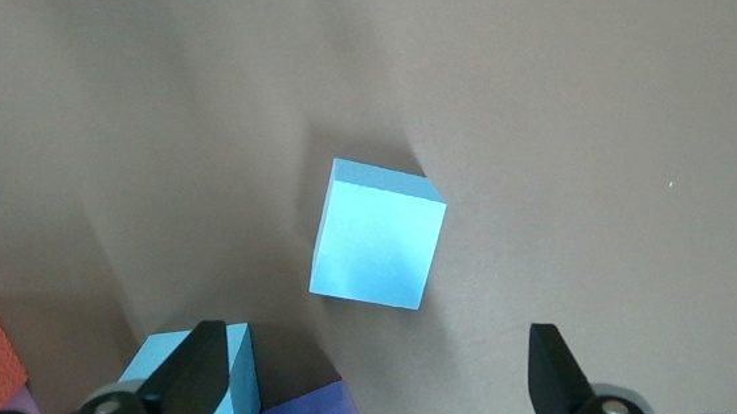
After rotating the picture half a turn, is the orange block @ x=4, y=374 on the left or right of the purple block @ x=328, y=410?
right

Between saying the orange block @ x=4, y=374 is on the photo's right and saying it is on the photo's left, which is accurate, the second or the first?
the second

